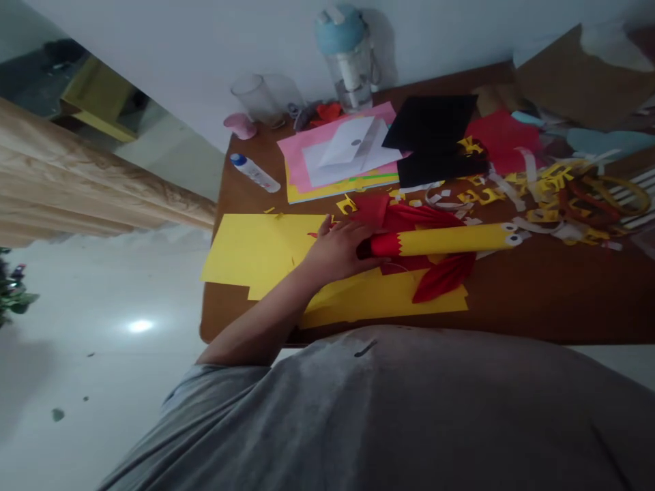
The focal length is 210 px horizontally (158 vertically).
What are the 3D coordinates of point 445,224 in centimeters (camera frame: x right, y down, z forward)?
(20.8, -4.8, 35.3)

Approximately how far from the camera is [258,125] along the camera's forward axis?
59.8cm

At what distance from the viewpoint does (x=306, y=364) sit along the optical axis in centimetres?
24.5

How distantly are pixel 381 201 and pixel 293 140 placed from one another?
30.7 centimetres

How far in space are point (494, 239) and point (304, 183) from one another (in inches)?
15.77

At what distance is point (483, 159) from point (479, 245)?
21.2 cm

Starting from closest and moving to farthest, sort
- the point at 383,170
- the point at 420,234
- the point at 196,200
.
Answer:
the point at 420,234 < the point at 383,170 < the point at 196,200

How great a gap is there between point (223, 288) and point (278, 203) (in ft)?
0.875

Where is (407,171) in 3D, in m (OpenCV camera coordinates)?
(0.162, -0.199, 0.414)

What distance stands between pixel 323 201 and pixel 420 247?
0.807 ft

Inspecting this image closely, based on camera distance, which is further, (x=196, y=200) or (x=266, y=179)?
(x=196, y=200)

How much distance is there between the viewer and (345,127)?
1.553 ft

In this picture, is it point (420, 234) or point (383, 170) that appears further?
point (383, 170)

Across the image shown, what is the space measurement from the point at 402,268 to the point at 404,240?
0.067 metres

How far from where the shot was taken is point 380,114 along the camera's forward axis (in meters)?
0.464

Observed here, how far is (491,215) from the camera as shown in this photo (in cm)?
34.1

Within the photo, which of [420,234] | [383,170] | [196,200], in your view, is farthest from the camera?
[196,200]

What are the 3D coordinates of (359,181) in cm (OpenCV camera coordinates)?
(7.1, -18.1, 44.7)

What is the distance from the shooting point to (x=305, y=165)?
1.662ft

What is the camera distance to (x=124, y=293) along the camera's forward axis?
88.57 inches

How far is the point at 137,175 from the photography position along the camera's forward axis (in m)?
0.685

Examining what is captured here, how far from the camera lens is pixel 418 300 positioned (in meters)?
0.341
